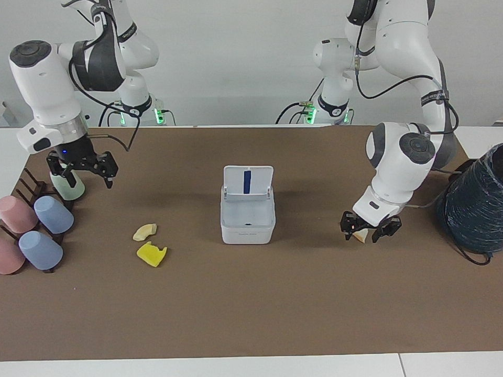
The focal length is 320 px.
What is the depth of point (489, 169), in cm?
81.9
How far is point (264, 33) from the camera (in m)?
1.61
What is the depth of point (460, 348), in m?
0.81
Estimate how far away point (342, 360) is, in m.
0.78
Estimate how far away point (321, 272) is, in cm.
90.9
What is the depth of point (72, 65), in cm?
62.7
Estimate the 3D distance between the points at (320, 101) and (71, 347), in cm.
119.0
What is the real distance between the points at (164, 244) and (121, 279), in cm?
15.0
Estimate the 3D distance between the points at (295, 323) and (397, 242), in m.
0.41
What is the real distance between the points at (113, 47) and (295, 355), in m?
0.81
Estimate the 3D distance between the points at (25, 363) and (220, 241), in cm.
55.5
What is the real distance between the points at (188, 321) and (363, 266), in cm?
50.9
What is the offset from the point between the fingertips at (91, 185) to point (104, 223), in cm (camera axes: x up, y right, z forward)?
-11.4, -4.5, 18.0
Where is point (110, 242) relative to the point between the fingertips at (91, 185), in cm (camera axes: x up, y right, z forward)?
-16.7, -1.1, 14.2
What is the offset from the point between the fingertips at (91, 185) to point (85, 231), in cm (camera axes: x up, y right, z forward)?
-13.6, -9.5, 16.3
